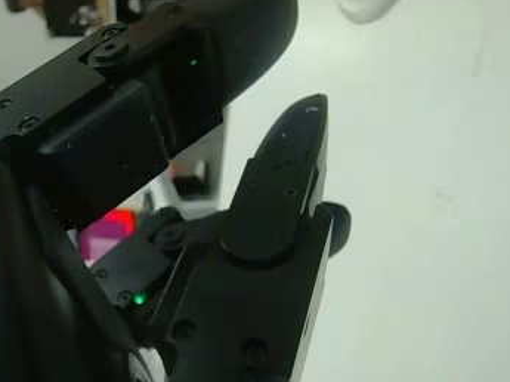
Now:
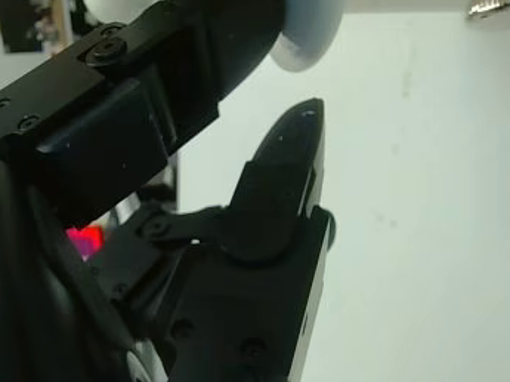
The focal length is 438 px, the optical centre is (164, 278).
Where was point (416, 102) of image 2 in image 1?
[483, 80]
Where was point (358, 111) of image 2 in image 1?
[423, 90]
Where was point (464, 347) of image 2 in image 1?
out of view
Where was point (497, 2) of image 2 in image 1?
out of view
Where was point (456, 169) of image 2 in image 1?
out of view
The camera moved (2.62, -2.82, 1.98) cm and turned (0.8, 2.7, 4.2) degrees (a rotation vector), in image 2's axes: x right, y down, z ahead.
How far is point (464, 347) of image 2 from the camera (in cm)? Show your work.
Match in image 1: out of view, so can't triangulate
Depth by eye ≈ 25.4 cm
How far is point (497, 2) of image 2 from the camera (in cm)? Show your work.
Match in image 1: out of view, so can't triangulate
Depth by eye ≈ 15.2 cm
